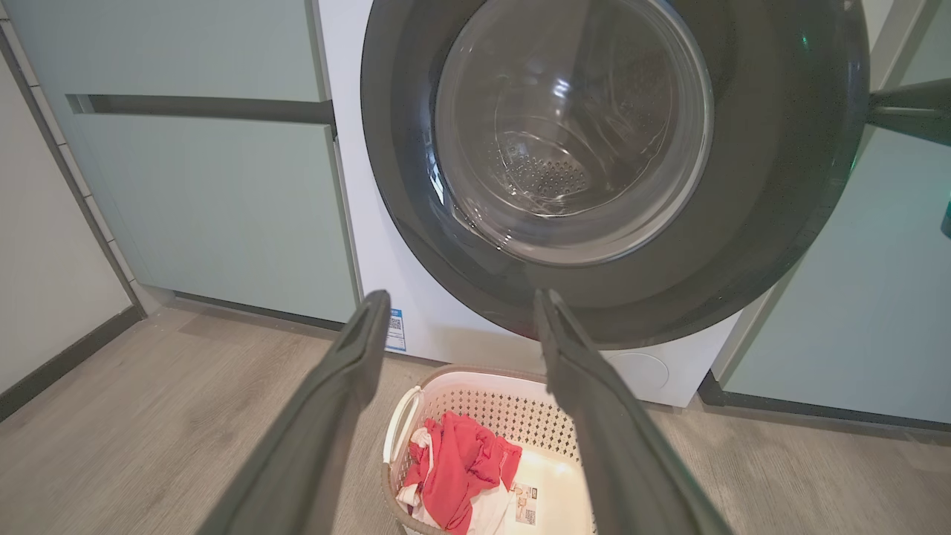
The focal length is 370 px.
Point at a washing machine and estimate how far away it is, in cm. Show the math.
Pixel: (599, 146)
Endpoints: (345, 203), (834, 203)
Span in the image = 834 − 345 = 489 px
Physical span ≈ 60.1 cm
Distance = focal length × physical span / span in the image = 370 × 60.1 / 489 = 45.5 cm
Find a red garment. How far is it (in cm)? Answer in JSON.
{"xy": [477, 458], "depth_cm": 48.0}
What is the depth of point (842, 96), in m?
0.31
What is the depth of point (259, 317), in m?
0.88
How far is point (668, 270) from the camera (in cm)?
45.6
